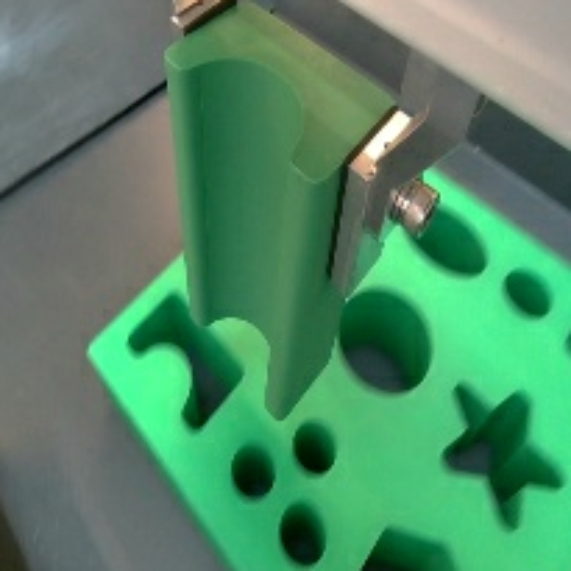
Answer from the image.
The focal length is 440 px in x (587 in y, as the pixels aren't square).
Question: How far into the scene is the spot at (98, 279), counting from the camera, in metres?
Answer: about 0.322 m

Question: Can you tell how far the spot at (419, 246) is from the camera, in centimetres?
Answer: about 33.1 cm

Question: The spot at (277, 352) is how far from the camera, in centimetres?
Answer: about 15.3 cm

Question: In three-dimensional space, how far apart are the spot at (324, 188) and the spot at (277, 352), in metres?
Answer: about 0.059 m

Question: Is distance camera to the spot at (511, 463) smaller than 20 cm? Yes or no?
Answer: no

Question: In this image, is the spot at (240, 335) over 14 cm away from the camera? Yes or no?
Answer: yes

